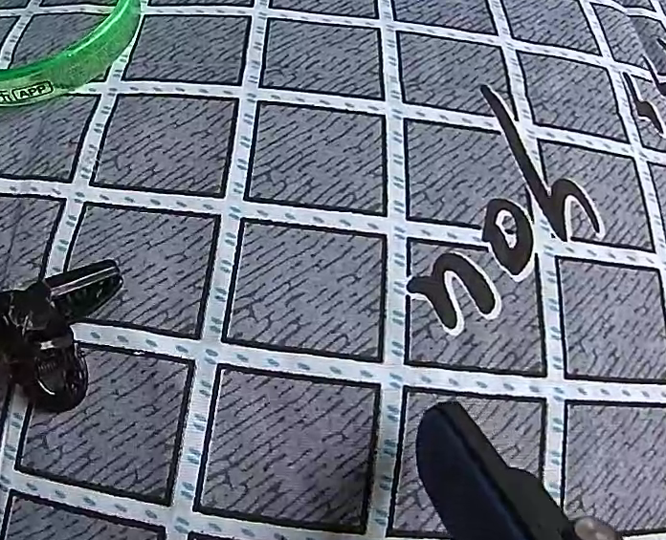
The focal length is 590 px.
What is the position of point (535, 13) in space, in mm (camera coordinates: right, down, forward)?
(82, -94, 200)

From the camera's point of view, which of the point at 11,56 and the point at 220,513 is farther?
the point at 11,56

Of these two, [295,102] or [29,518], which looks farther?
[295,102]

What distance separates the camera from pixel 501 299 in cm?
14.8

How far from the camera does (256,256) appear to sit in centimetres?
14.5

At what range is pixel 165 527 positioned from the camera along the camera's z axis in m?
0.116

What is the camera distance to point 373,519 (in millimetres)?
122

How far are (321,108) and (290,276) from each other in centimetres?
5.4

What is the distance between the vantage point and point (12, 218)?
143 mm

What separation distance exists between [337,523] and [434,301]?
58 millimetres

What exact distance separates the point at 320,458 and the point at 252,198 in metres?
0.068

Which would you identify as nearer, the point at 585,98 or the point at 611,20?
the point at 585,98

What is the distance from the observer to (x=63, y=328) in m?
0.118

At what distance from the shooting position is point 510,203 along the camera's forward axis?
0.528 ft

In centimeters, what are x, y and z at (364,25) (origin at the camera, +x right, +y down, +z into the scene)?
(1.3, -8.1, 18.5)

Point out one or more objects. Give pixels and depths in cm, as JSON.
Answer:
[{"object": "table", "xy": [393, 265], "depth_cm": 14.8}]

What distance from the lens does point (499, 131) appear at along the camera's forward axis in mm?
171
